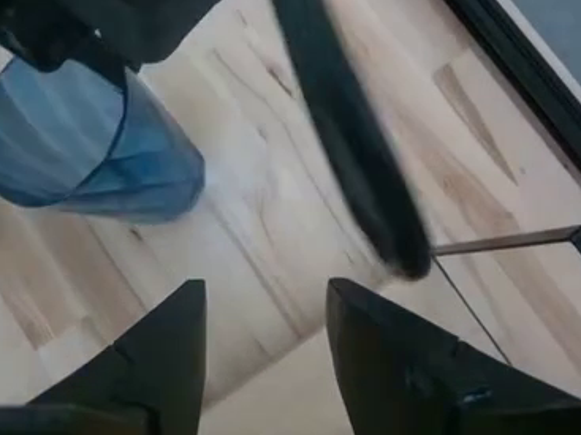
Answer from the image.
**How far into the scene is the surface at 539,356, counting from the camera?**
Somewhere near 39 centimeters.

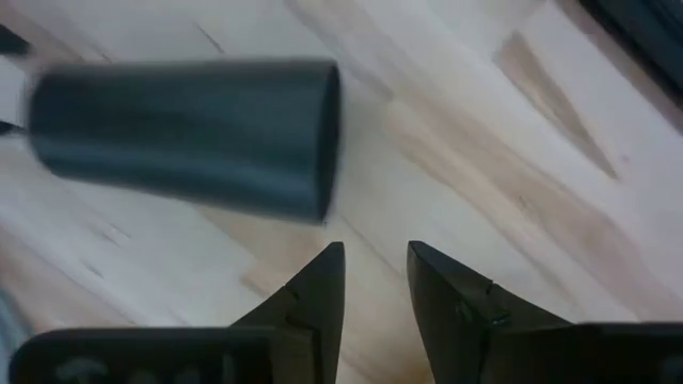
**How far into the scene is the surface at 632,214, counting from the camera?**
Somewhere near 20 centimeters.

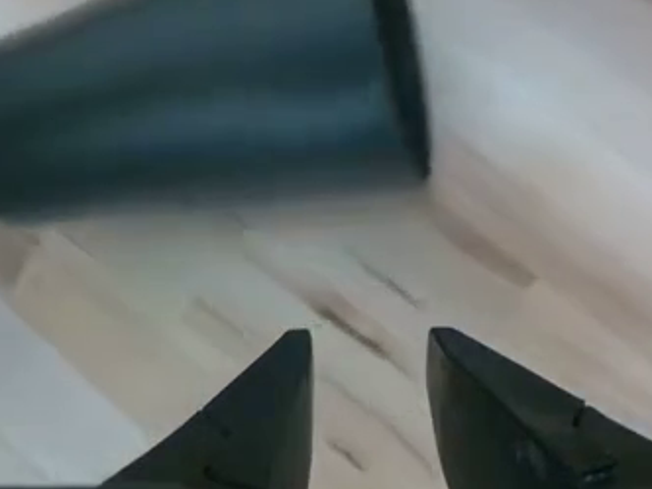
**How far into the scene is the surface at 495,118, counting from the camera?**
Somewhere near 20 centimeters.

